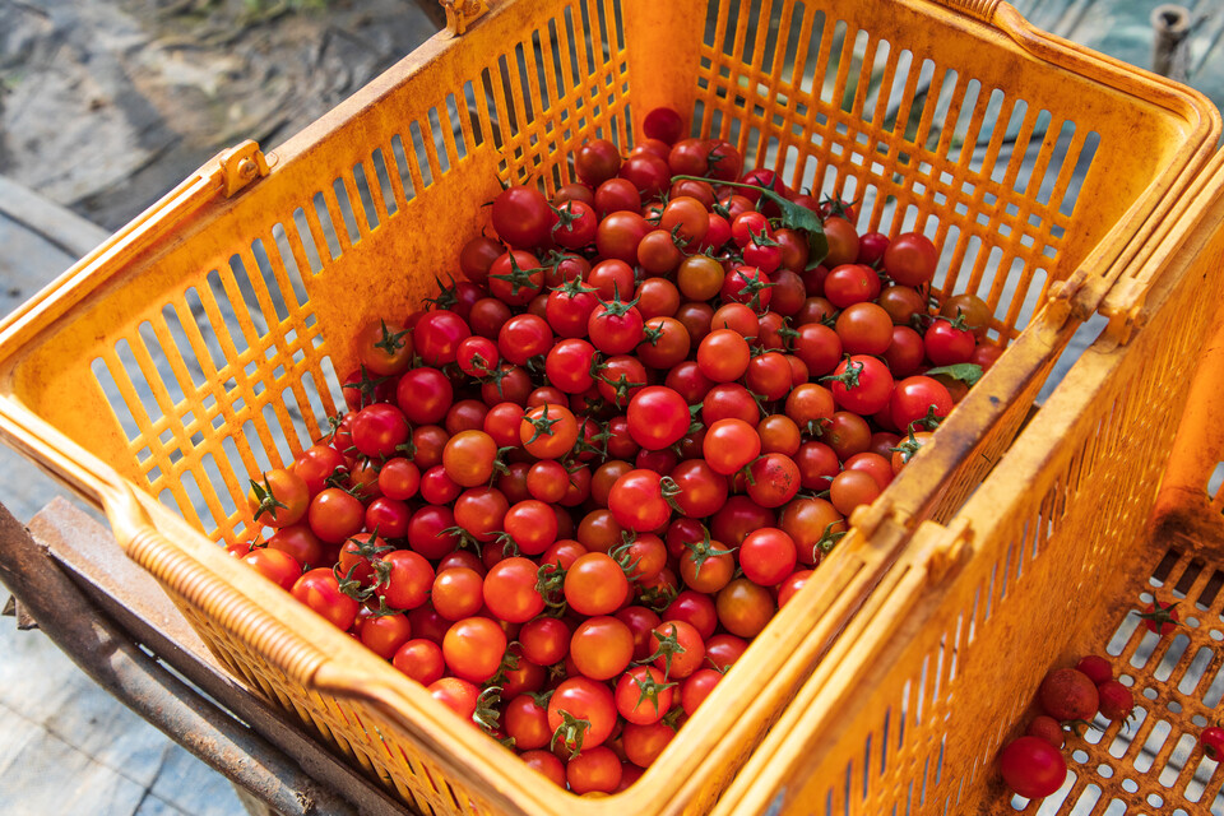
the cherry tomato at <582, 714> breadth: 3 centimetres
depth to the plastic crate handle at <207, 589>: 44 centimetres
est. distance the plastic crate handle at <207, 589> to the pile of cherry tomatoes at <615, 446>: 21 centimetres
sensor-to-cherry tomato at <582, 714> distance: 53 centimetres
estimated depth of the pile of cherry tomatoes at <615, 446>: 60 centimetres
camera depth of the green leaf at <787, 218>: 65 centimetres
